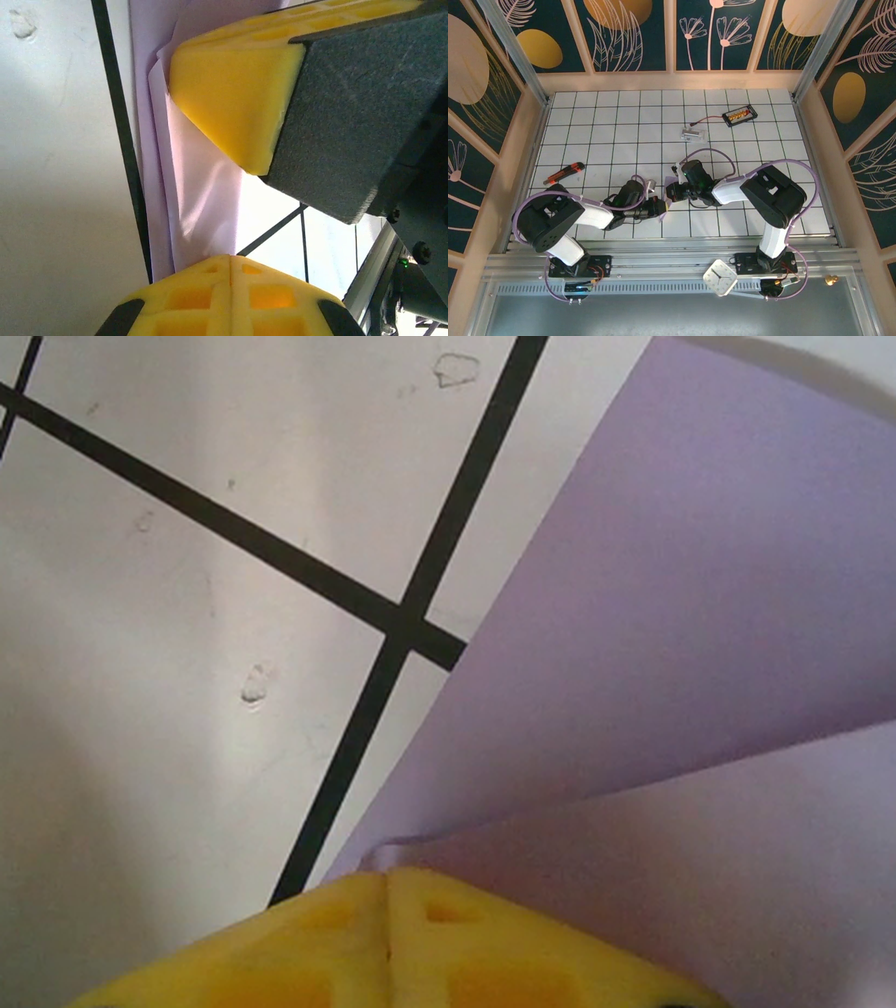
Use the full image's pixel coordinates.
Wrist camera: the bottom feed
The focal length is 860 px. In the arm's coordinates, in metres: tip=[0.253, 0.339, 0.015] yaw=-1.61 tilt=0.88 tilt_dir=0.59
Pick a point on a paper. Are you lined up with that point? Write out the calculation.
Paper: pixel (759, 637)
Where the gripper would land if it went straight down: (414, 913)
Offset right in the image ≈ 0.040 m
Offset up in the image ≈ 0.027 m
Image right, in the arm's axes = (cos(yaw), sin(yaw)) = (cos(-1.61), sin(-1.61)) = (-0.039, -0.999)
Image up, in the arm's axes = (-sin(yaw), cos(yaw)) = (0.999, -0.039)
Move = offset right × image right + offset up × image up = 0.040 × (-0.039, -0.999) + 0.027 × (0.999, -0.039) = (0.025, -0.041) m
Goal = tip + move = (0.253, 0.339) + (0.025, -0.041) = (0.278, 0.298) m
Distance to move = √(0.025² + (-0.041)²) = 0.048 m
Lined up (within 0.02 m)? 0.048 ≥ 0.02, so no
